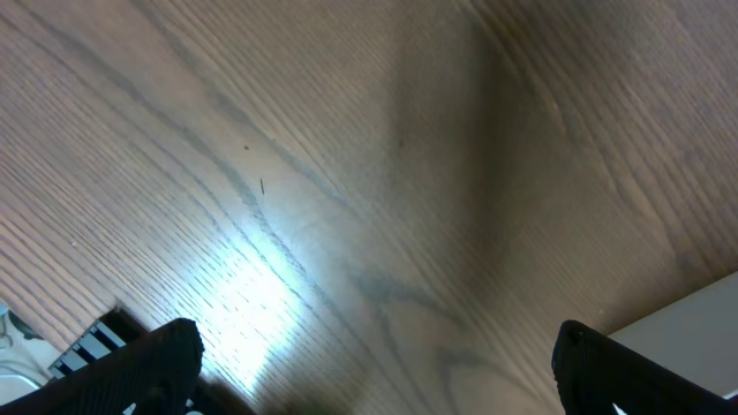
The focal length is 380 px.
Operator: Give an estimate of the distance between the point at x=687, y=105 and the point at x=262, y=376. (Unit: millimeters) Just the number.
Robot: 450
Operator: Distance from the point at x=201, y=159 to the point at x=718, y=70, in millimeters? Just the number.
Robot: 458
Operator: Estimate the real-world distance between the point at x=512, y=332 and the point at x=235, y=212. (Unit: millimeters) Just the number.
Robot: 268
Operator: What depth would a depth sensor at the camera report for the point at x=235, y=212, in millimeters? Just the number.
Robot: 316
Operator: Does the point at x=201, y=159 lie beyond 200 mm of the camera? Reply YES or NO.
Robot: YES
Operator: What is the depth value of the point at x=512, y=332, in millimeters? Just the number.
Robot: 341
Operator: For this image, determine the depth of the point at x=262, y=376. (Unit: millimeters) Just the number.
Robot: 331
